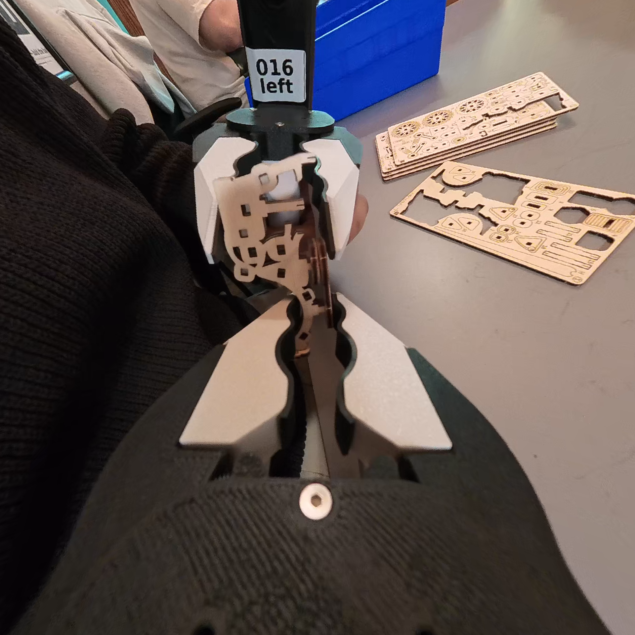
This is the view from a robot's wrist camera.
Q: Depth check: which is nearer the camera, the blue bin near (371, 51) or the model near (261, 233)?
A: The model.
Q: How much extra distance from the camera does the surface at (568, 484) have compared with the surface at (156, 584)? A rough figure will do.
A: 9 cm.
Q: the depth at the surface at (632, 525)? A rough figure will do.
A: 12 cm.
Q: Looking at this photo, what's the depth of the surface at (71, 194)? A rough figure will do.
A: 17 cm.
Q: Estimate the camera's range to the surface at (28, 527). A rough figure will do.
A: 12 cm.
